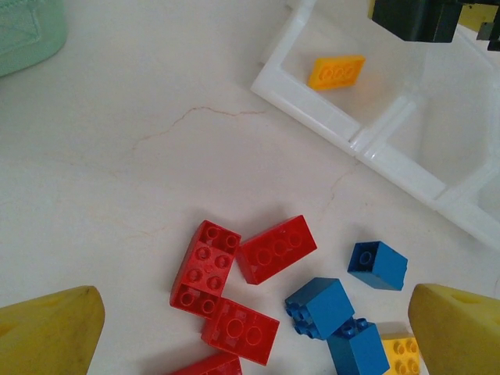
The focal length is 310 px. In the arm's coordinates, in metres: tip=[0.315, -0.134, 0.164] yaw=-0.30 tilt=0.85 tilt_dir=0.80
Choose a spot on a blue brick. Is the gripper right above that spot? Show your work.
Blue brick: at (320, 306)
Spot straight below the gripper: (162, 287)
Offset right in the picture ≈ 0.116 m
Offset up in the picture ≈ -0.016 m
Picture right, in the arm's axes = (cos(yaw), sin(yaw)) = (cos(-0.30), sin(-0.30)) = (0.955, -0.296)
Picture up, in the arm's axes = (-sin(yaw), cos(yaw)) = (0.296, 0.955)
Move = offset right × picture right + offset up × picture up = 0.116 × (0.955, -0.296) + (-0.016) × (0.296, 0.955) = (0.106, -0.050) m
Goal = tip + move = (0.315, -0.134) + (0.106, -0.050) = (0.421, -0.184) m
Distance to move = √(0.106² + (-0.050)²) = 0.117 m
Lined up (within 0.02 m)? 0.117 ≥ 0.02, so no
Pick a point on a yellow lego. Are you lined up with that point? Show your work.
Yellow lego: at (332, 72)
Spot straight below the gripper: (162, 287)
Offset right in the picture ≈ 0.152 m
Offset up in the picture ≈ 0.207 m
Picture right, in the arm's axes = (cos(yaw), sin(yaw)) = (cos(-0.30), sin(-0.30)) = (0.955, -0.296)
Picture up, in the arm's axes = (-sin(yaw), cos(yaw)) = (0.296, 0.955)
Move = offset right × picture right + offset up × picture up = 0.152 × (0.955, -0.296) + 0.207 × (0.296, 0.955) = (0.206, 0.153) m
Goal = tip + move = (0.315, -0.134) + (0.206, 0.153) = (0.521, 0.019) m
Distance to move = √(0.206² + 0.153²) = 0.257 m
Lined up (within 0.02 m)? 0.257 ≥ 0.02, so no
